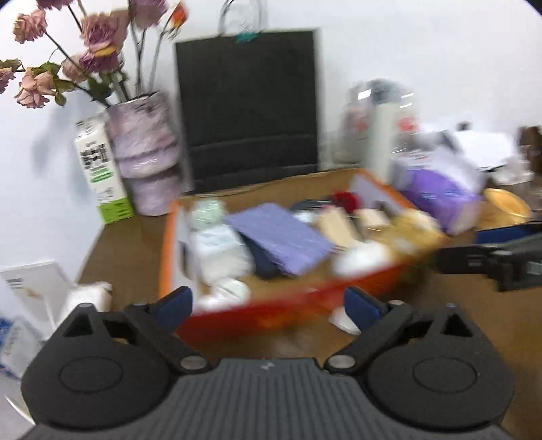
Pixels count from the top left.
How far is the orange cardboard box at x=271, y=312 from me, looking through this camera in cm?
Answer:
Roughly 23.4 centimeters from the viewpoint.
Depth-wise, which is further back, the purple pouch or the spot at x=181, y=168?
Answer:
My answer is the spot at x=181, y=168.
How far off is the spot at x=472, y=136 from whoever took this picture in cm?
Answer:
It's about 54.5 centimeters away.
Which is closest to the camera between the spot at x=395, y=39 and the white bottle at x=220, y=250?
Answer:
The white bottle at x=220, y=250 is closer to the camera.
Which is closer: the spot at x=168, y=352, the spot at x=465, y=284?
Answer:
It looks like the spot at x=168, y=352 is nearer.
